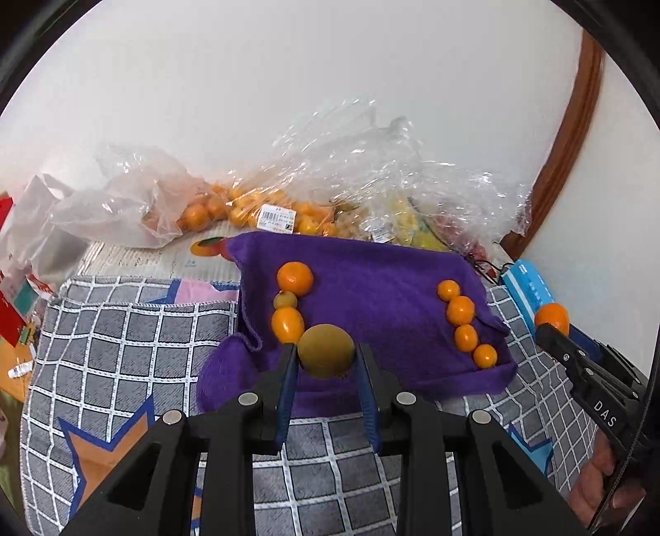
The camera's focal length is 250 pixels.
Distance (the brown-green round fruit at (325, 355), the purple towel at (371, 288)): 229 millimetres.
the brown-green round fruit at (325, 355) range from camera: 109 millimetres.
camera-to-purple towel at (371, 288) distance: 328 millimetres.
